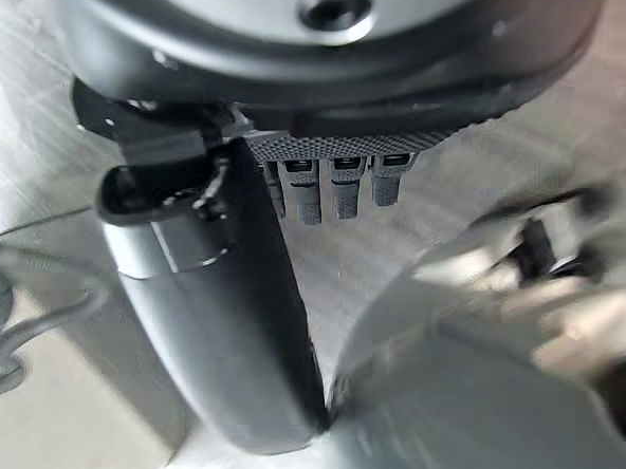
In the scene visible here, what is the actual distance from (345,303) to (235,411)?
0.587 m

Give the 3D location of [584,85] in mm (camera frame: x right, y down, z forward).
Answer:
(390, -215, 476)

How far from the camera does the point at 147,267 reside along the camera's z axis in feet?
0.199

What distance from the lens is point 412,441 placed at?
0.358ft

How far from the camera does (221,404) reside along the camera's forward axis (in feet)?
0.259

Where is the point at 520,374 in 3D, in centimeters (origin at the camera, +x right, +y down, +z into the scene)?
(8.1, 5.5, 12.4)

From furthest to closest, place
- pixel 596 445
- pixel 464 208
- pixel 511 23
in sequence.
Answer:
pixel 464 208 → pixel 596 445 → pixel 511 23

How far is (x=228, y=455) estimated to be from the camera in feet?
2.727

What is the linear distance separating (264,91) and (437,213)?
564 millimetres

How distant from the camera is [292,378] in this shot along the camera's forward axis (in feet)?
0.277

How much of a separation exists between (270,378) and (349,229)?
56.0cm

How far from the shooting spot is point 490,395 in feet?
0.384

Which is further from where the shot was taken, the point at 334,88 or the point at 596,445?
the point at 596,445

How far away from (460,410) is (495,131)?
522 mm

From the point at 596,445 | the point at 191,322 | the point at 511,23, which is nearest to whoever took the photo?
the point at 511,23

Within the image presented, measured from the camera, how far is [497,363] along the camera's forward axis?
0.130 meters

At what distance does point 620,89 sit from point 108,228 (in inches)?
25.55

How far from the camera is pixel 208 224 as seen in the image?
6.0cm

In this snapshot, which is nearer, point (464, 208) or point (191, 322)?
point (191, 322)

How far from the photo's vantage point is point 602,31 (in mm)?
462

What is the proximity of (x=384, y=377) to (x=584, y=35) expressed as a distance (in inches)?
4.83

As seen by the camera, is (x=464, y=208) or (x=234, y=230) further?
(x=464, y=208)

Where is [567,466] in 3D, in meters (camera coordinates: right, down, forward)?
(0.075, 0.069, 0.092)
